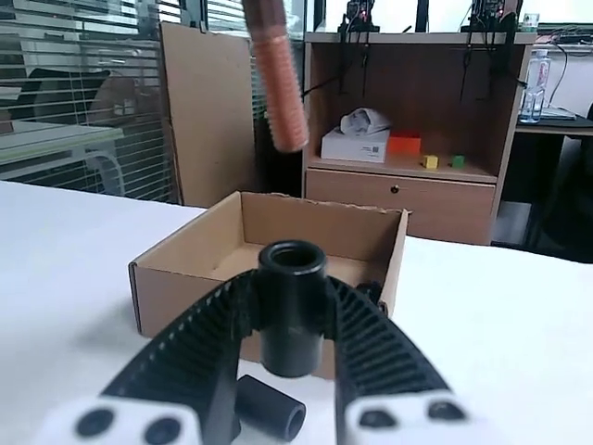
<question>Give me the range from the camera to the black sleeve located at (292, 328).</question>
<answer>about 12 cm</answer>
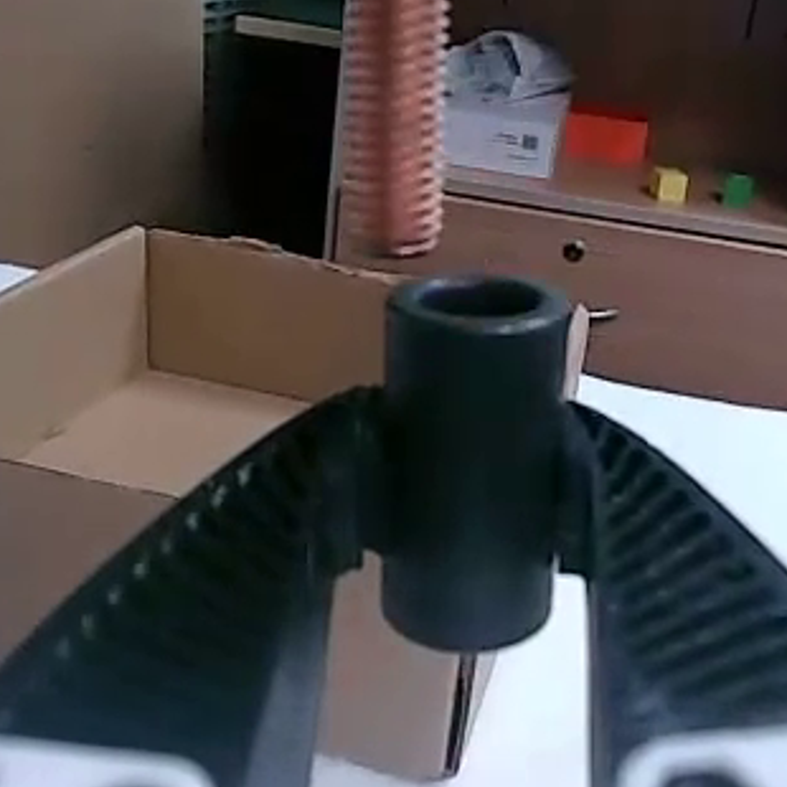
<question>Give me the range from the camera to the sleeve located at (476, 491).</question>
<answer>about 12 cm</answer>
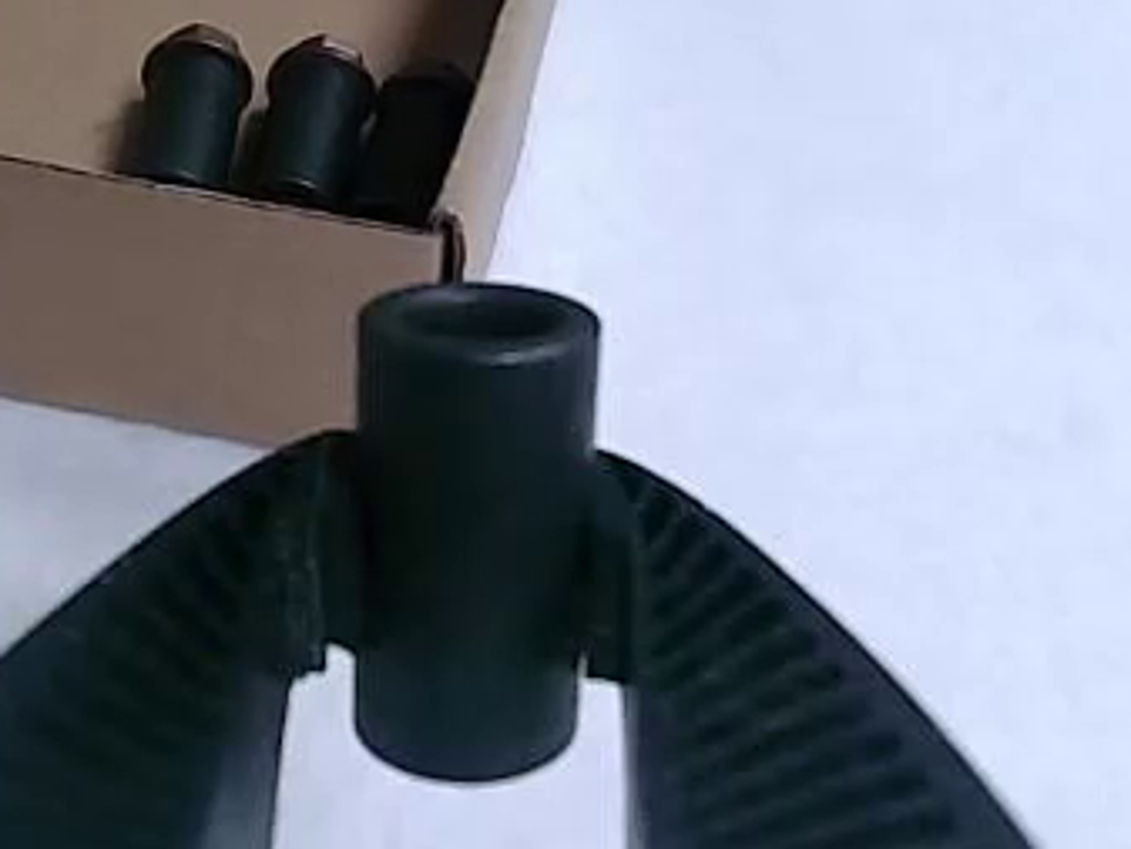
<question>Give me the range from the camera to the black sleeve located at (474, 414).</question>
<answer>about 12 cm</answer>
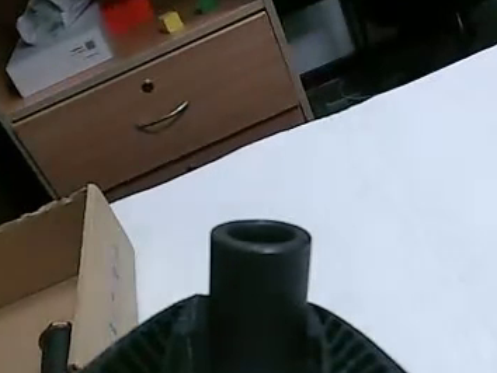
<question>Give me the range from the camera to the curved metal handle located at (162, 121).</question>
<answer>about 118 cm</answer>
